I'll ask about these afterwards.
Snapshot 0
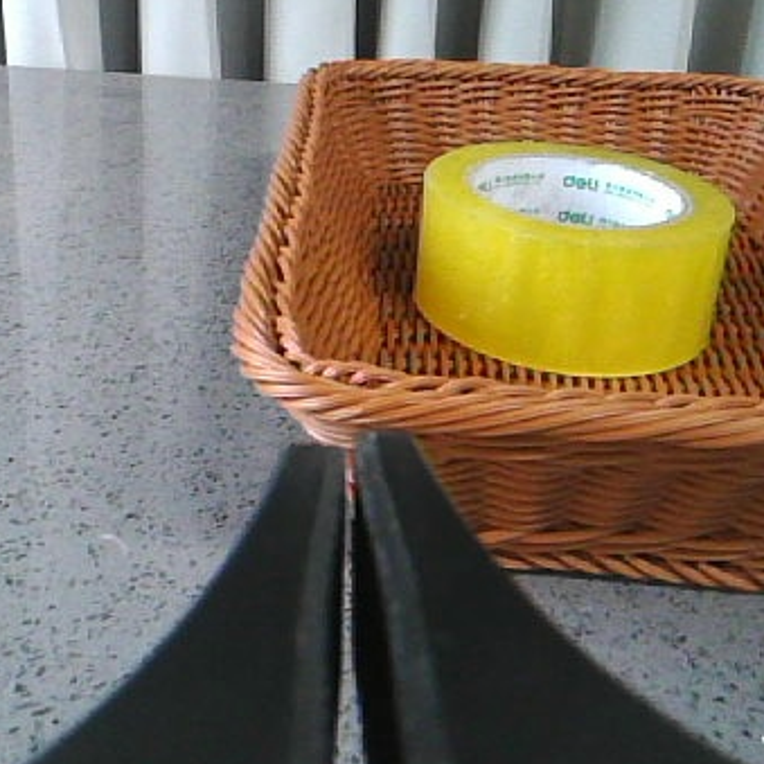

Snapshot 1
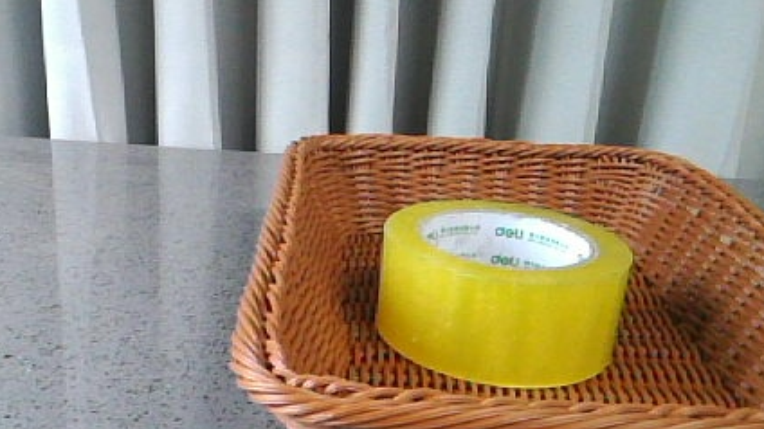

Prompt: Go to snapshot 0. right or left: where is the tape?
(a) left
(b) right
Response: b

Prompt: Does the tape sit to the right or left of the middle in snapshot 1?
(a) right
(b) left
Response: a

